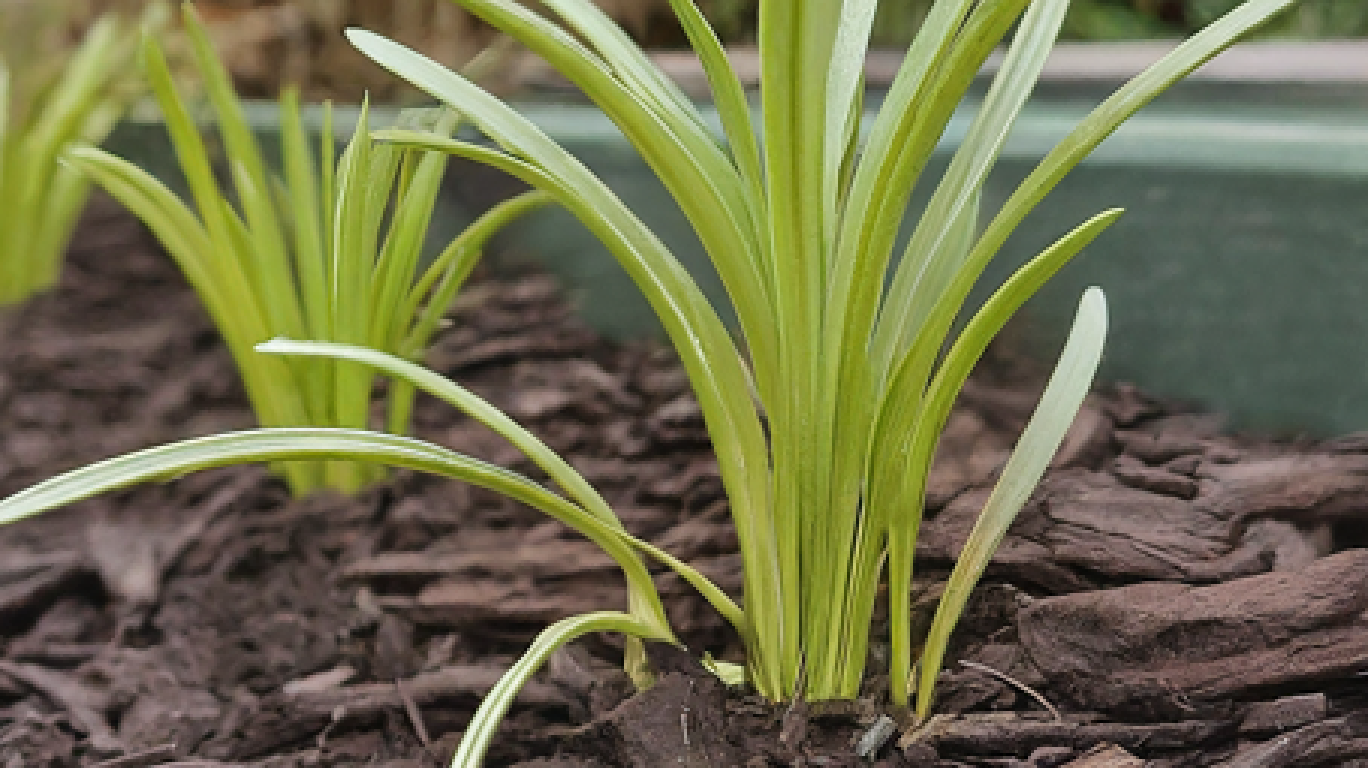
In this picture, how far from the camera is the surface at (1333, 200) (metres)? 0.501 meters.
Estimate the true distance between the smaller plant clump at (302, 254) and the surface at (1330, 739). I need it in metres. 0.335 meters.
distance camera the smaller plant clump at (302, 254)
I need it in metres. 0.586 meters.
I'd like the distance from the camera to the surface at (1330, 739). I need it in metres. 0.389 meters.
